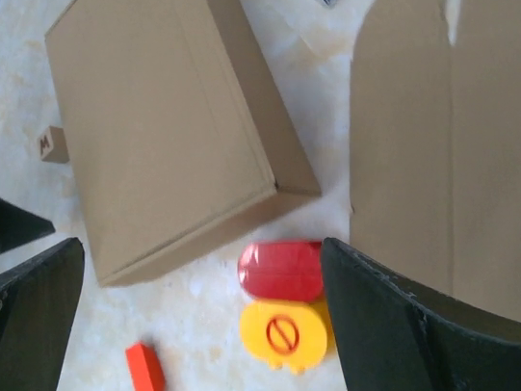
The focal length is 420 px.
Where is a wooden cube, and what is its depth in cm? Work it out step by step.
Pixel: (52, 148)
Opposite edges: (48, 127), (54, 162)
Apparent size = sqrt((54 - 48)**2 + (162 - 127)**2) = 36 px
Physical size ~ 3.9 cm
Distance from the camera = focal length * physical size / apparent size = 420 * 3.9 / 36 = 45.5 cm
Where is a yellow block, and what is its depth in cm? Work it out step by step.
Pixel: (285, 331)
Opposite edges: (281, 367), (287, 301)
Apparent size = sqrt((287 - 281)**2 + (367 - 301)**2) = 66 px
Physical size ~ 4.2 cm
Distance from the camera = focal length * physical size / apparent size = 420 * 4.2 / 66 = 26.7 cm
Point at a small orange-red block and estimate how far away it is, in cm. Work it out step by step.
Pixel: (143, 361)
Opposite edges: (132, 380), (161, 372)
Apparent size = sqrt((161 - 132)**2 + (380 - 372)**2) = 30 px
Physical size ~ 2.7 cm
Distance from the camera = focal length * physical size / apparent size = 420 * 2.7 / 30 = 37.8 cm
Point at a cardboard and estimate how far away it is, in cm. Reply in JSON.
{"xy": [191, 164], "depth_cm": 28.1}
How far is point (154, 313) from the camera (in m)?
0.377
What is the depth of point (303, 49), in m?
0.304
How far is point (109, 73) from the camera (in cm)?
34.7
